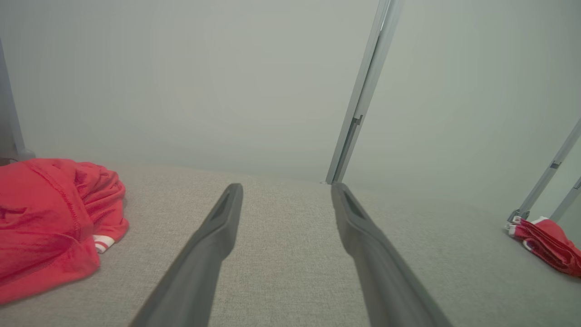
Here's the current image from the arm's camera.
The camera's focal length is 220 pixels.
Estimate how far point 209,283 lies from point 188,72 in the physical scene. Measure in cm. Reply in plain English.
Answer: approx 66.1 cm
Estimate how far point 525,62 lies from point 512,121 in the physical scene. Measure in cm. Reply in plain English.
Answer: approx 21.2 cm
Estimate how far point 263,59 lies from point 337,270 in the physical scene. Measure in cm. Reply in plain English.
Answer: approx 56.6 cm
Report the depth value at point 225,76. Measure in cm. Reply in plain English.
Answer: That's 63.5 cm.
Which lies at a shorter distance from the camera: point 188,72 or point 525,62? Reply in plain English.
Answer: Pretty sure it's point 188,72.
